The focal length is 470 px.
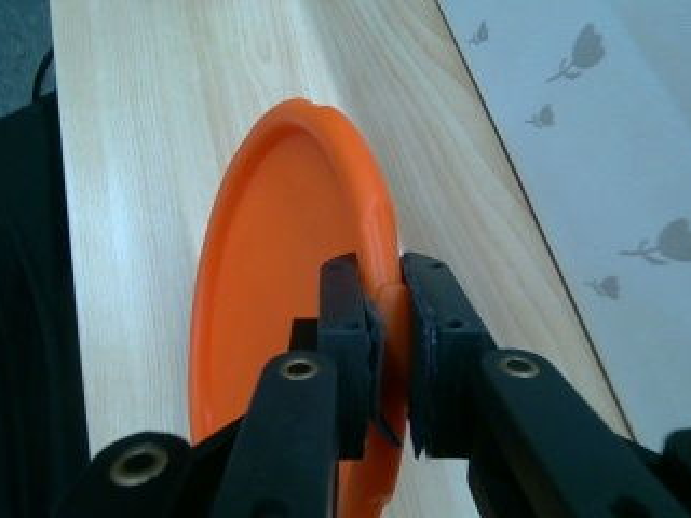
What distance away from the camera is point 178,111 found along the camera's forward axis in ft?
0.916

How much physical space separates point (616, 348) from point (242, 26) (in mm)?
295

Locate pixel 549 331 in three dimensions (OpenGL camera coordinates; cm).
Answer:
(11.2, -4.0, -25.7)

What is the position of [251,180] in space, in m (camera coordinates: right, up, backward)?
(-0.042, 0.036, -0.211)

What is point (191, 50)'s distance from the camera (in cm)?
29.6

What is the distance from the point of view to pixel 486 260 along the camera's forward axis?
0.879ft

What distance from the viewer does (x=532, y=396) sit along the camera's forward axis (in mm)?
64

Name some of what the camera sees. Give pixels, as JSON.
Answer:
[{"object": "plate", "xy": [286, 270]}]

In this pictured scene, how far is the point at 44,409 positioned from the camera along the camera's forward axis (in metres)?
0.292

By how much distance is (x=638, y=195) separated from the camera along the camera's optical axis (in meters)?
0.206

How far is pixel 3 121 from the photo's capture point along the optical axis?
34.5 cm

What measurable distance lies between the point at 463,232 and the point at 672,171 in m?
0.108

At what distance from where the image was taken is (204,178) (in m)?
0.265

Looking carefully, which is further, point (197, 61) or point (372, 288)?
point (197, 61)

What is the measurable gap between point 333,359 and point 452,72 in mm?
287

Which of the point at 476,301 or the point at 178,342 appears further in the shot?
the point at 476,301

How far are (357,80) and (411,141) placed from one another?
5.5cm
